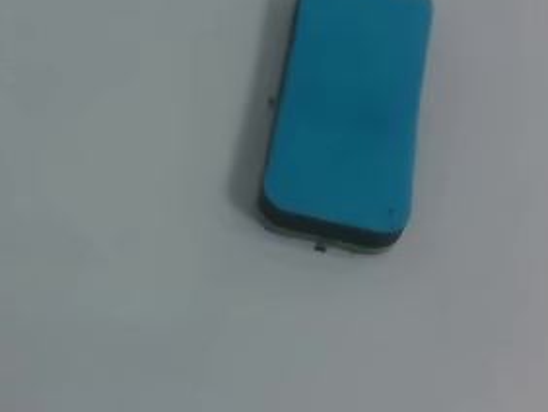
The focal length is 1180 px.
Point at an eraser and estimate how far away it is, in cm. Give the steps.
Pixel: (348, 105)
Edges: (278, 97), (418, 119)
Apparent size = √((418 − 278)² + (119 − 97)²) = 142 px
True size ≈ 4.7 cm
Distance = focal length × true size / apparent size = 1180 × 4.7 / 142 = 39.1 cm
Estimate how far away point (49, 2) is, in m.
0.448
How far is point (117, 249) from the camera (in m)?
0.389
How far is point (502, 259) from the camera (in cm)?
39.8
